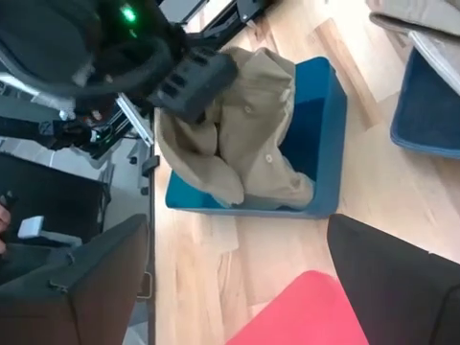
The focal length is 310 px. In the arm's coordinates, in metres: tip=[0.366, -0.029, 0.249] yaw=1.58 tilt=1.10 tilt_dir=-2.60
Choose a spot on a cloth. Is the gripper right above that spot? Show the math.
Cloth: at (220, 152)
Where the gripper would land: (431, 300)
Error right in the picture ≈ -0.132 m
Error up in the picture ≈ 0.155 m
Picture right, in the arm's axes = (cos(yaw), sin(yaw)) = (cos(1.58), sin(1.58)) = (-0.009, 1.000)
Picture up, in the arm's axes = (-sin(yaw), cos(yaw)) = (-1.000, -0.009)
Move = error right × picture right + error up × picture up = -0.132 × (-0.009, 1.000) + 0.155 × (-1.000, -0.009) = (-0.154, -0.133) m
New position = tip + move = (0.366, -0.029) + (-0.154, -0.133) = (0.212, -0.162) m
Distance to move = √((-0.154)² + (-0.133)²) = 0.203 m
Lined up (within 0.02 m)? 0.203 ≥ 0.02, so no
